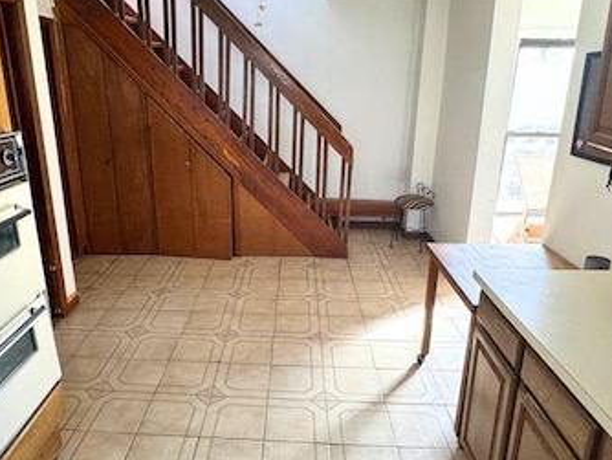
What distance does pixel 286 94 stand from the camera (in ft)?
13.8

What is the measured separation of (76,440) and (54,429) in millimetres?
235

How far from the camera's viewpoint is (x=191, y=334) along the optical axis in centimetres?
310

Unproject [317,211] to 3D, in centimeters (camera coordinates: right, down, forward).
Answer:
(8, -18, 457)

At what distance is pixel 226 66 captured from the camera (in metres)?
4.20

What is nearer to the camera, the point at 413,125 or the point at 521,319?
the point at 521,319

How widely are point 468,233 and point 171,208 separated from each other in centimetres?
260

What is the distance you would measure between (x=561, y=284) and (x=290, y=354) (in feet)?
5.35

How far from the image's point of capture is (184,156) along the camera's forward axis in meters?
4.05

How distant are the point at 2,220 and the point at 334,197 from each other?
399cm

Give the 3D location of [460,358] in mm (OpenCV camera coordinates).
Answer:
(915, 778, 2963)

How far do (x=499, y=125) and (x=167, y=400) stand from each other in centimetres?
306

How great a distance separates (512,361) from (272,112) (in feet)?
11.5

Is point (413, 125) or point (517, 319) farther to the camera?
point (413, 125)

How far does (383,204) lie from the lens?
5335 mm

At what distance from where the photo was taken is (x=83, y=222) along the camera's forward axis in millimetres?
4257

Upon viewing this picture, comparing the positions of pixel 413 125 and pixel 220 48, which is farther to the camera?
pixel 413 125

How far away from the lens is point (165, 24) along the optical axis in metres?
3.95

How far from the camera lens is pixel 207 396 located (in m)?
2.50

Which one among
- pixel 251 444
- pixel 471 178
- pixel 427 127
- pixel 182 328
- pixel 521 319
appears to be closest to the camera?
pixel 521 319

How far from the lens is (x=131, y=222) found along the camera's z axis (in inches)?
168

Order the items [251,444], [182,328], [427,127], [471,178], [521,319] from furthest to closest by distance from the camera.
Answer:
[427,127] → [471,178] → [182,328] → [251,444] → [521,319]

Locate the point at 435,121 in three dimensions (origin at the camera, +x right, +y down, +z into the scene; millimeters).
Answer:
(1263, -1095, 4890)
